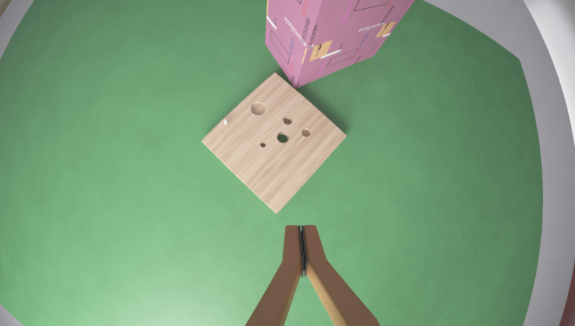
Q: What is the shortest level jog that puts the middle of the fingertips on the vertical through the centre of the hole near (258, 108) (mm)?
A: 161 mm
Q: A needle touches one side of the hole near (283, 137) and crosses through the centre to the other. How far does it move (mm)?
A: 17 mm
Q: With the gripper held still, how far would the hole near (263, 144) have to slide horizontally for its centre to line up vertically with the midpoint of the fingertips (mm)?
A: 104 mm
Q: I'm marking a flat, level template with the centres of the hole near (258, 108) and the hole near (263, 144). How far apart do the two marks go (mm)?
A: 57 mm
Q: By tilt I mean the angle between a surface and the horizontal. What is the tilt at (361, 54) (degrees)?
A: 90°
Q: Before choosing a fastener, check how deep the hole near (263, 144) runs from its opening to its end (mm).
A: 8 mm
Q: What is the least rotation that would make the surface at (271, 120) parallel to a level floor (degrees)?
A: 0°
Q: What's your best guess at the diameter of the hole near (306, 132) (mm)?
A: 13 mm
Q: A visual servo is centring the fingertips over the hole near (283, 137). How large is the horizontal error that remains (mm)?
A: 114 mm
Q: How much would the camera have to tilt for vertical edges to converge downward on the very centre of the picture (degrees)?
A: 11°
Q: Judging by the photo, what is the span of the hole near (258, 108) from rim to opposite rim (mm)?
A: 22 mm
